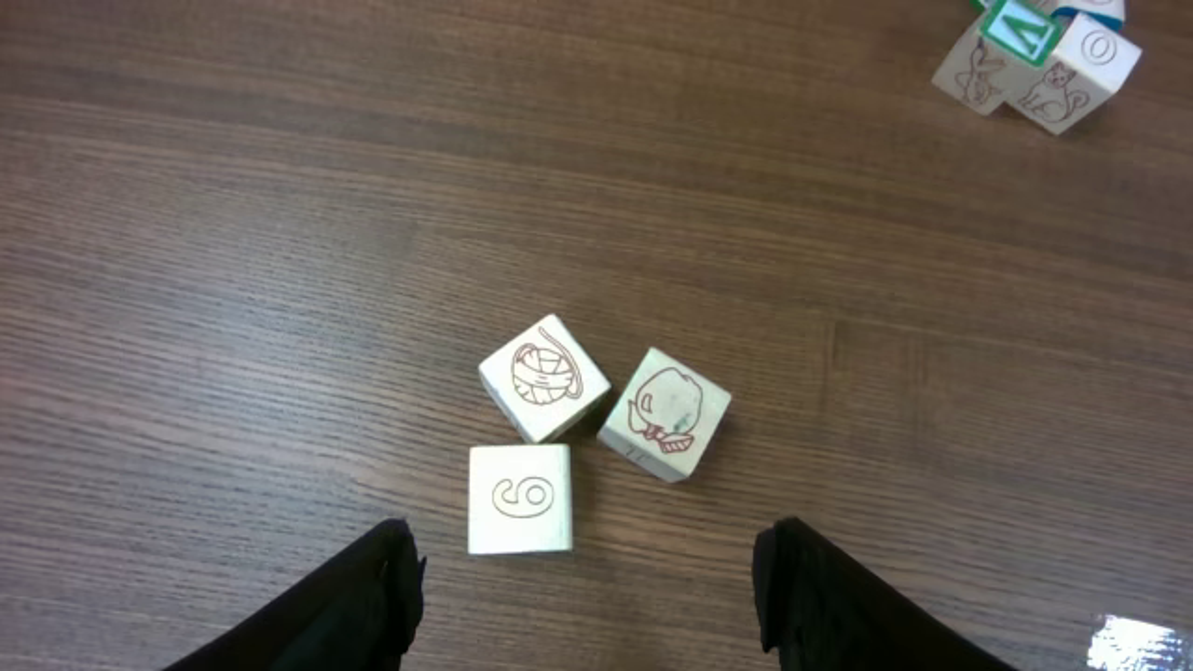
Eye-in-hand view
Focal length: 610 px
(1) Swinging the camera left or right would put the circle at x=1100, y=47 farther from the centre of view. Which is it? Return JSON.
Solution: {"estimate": "left"}
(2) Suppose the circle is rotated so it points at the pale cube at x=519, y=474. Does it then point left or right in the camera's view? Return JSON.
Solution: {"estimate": "left"}
